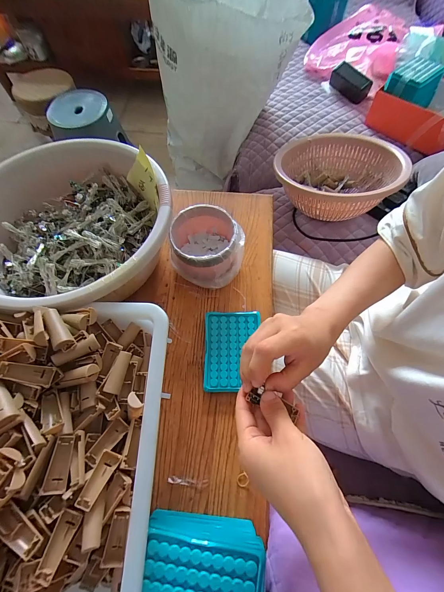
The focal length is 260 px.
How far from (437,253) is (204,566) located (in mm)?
417

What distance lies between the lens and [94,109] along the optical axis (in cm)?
110.9

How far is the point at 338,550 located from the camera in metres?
0.154

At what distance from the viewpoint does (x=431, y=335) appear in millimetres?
270

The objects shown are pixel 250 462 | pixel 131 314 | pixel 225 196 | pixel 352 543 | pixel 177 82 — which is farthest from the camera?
pixel 177 82

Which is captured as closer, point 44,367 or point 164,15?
point 44,367

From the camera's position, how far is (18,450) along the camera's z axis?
0.243 m

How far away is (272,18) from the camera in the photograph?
60.1cm

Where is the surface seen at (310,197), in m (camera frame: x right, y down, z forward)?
(0.180, -0.201, 0.528)

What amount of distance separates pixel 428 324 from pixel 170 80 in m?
0.921

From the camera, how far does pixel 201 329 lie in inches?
18.16

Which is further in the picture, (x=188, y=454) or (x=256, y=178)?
(x=256, y=178)

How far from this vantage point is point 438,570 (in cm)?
28.2

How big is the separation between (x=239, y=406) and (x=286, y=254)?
0.367 meters

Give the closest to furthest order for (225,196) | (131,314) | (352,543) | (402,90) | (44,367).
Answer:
(352,543), (44,367), (131,314), (225,196), (402,90)

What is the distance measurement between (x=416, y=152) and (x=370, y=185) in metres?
0.218

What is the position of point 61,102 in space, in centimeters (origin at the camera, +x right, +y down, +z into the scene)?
(-65.3, -78.8, 105.6)

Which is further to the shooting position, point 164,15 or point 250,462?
point 164,15

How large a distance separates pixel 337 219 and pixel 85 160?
53.5 centimetres

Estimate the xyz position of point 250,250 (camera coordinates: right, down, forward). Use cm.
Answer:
(5.7, -9.1, 52.4)

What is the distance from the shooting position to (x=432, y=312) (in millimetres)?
271

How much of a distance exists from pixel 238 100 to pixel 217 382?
741mm

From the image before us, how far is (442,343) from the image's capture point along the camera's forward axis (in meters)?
0.259
